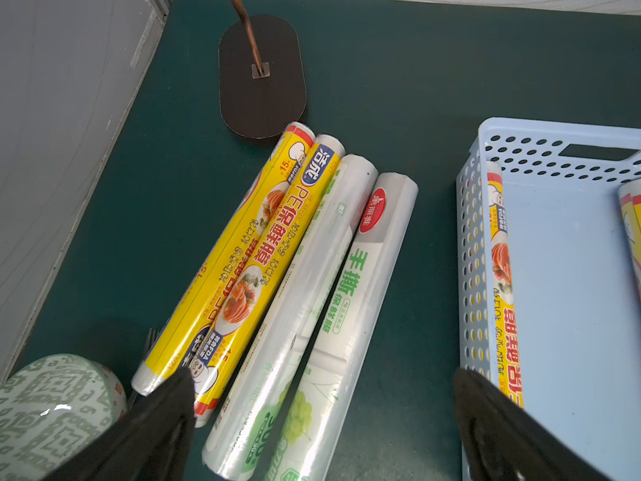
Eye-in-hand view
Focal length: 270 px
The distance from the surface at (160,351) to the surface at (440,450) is 27.5 cm.
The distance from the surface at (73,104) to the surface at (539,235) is 61.8 cm.
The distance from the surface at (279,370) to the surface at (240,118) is 29.3 cm.
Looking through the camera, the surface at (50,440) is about 25.6 cm away.
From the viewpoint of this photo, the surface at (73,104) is 37.4 cm away.
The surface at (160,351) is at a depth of 26.0 cm.
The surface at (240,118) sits 35.9 cm from the camera.
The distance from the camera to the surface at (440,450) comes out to 25.2 cm.
